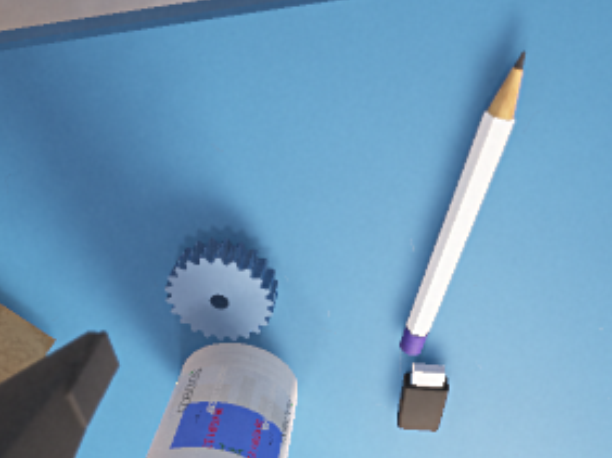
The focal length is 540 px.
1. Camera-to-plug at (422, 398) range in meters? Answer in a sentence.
In this image, the depth of the plug at (422, 398) is roughly 0.252m.
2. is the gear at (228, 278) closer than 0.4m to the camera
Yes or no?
yes
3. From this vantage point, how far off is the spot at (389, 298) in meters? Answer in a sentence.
The camera depth at the spot at (389, 298) is 0.235m.
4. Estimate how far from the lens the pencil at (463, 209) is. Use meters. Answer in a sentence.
Measured from the camera, the pencil at (463, 209) is 0.195m away.
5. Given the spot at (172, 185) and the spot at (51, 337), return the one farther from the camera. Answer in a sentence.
Of the pair the spot at (172, 185) and the spot at (51, 337), the one farther out is the spot at (51, 337).
